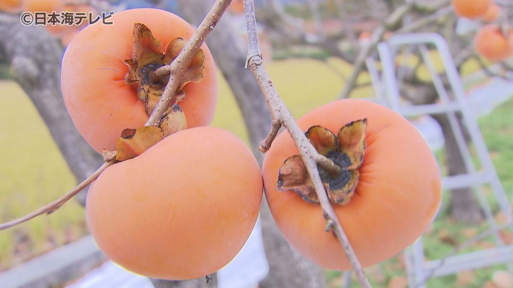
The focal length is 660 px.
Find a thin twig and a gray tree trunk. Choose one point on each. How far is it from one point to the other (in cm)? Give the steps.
Thin twig: at (371, 46), depth ≈ 187.6 cm
Gray tree trunk: at (452, 155), depth ≈ 333.6 cm
Offset across the image ≈ 74.0 cm
Depth offset = 333.6 − 187.6 = 146.0 cm
Distance = √(offset across the image² + depth offset²) = √(74.0² + 146.0²) = 163.7 cm
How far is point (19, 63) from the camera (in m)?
1.27
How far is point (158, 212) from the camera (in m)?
0.76
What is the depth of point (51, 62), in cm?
131.7
